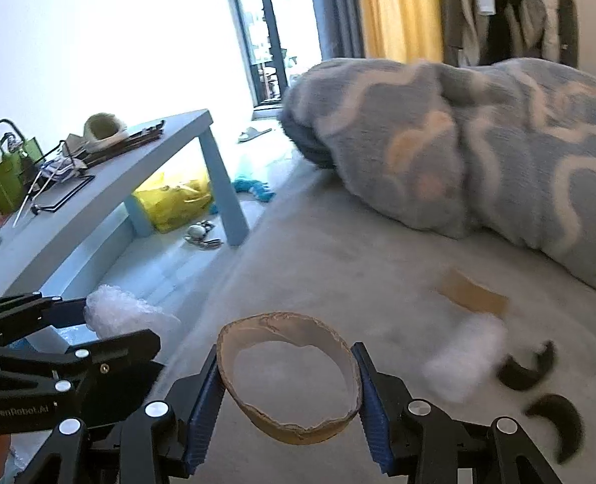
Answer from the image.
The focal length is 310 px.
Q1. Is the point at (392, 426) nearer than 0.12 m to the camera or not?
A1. Yes

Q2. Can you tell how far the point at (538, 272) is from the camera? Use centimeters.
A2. 22.5 cm

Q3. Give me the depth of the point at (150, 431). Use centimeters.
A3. 6.0 cm

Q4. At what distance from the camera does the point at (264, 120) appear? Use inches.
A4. 83.1 in

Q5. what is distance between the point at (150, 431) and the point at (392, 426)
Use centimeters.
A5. 6.2 cm

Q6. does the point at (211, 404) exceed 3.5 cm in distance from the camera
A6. Yes

